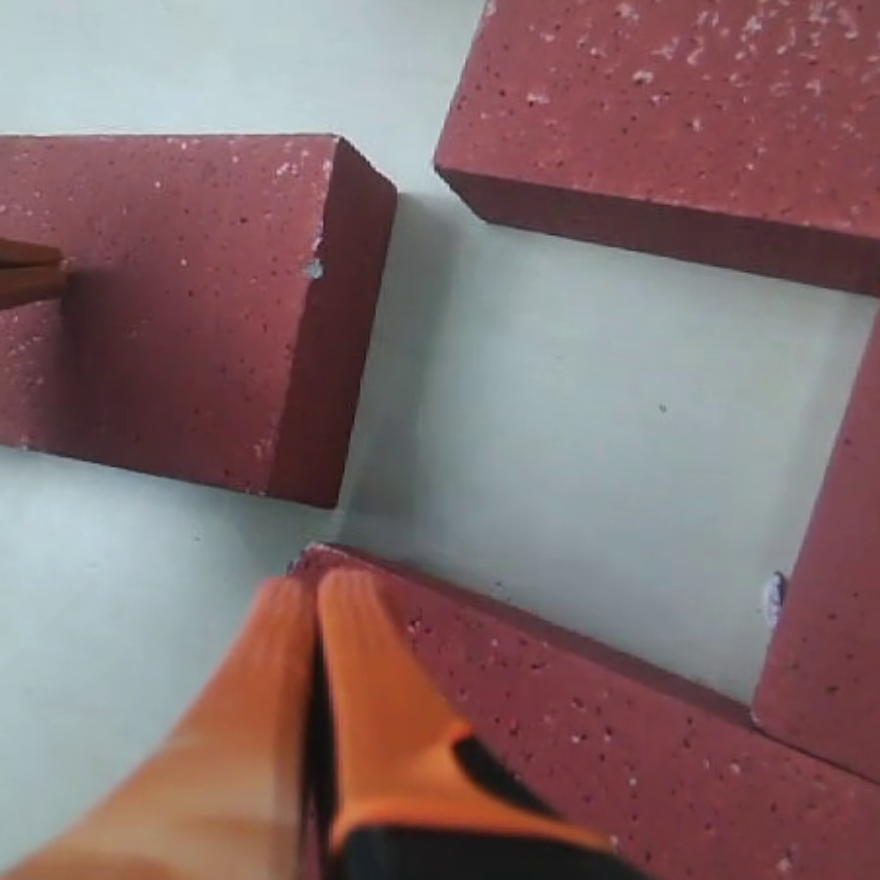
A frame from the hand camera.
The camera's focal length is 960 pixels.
**Question:** Left or right: where is the brick located at 201,351 relative to the jaws?
**Answer:** Should be left.

**Question:** In gripper-forward terms, how far away is the brick located at 201,351 from the tips? Roughly is fine.
**Answer:** Approx. 7 in.

